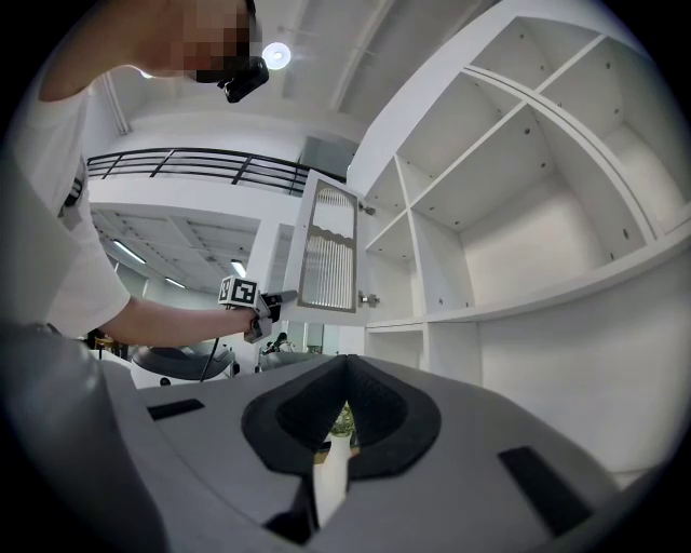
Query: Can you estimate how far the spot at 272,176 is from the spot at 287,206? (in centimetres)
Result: 78.2
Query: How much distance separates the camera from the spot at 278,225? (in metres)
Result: 1.691
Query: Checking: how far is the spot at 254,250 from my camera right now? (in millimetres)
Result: 1508
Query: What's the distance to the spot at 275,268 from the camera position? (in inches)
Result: 128.1
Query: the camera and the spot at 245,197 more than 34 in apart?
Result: Yes
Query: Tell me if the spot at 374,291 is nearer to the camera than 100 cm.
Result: Yes
